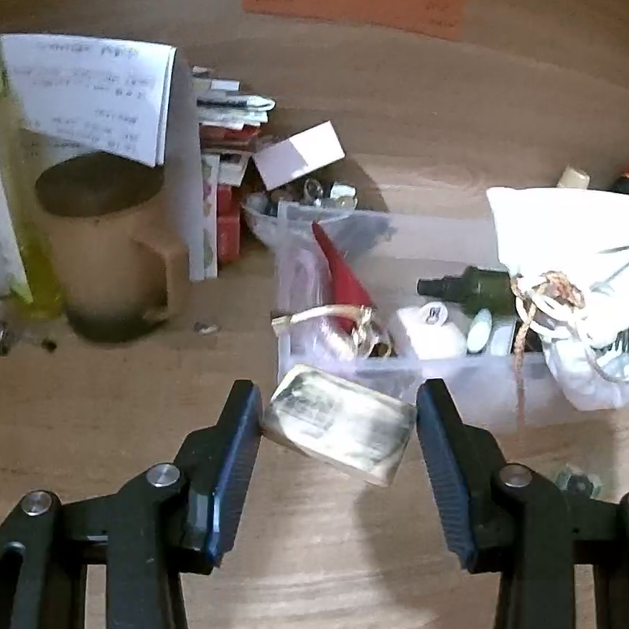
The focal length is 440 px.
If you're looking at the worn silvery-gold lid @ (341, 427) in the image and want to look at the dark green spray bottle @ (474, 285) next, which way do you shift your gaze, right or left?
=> right
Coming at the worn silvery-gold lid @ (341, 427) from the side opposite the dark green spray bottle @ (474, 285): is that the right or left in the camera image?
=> left
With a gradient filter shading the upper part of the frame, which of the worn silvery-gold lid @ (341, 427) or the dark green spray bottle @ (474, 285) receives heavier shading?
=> the dark green spray bottle
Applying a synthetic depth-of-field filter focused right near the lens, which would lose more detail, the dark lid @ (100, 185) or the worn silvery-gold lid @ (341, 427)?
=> the dark lid
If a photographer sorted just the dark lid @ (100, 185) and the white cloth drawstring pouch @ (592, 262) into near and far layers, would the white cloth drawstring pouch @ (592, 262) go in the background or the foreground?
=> the foreground
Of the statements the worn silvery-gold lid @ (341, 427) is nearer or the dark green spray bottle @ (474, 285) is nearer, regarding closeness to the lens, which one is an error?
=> the dark green spray bottle is nearer
